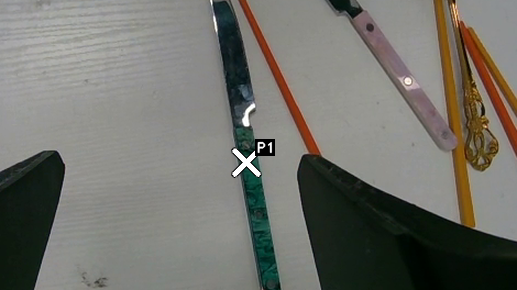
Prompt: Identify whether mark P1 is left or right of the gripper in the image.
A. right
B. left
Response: A

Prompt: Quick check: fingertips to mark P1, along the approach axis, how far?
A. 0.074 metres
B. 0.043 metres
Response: A

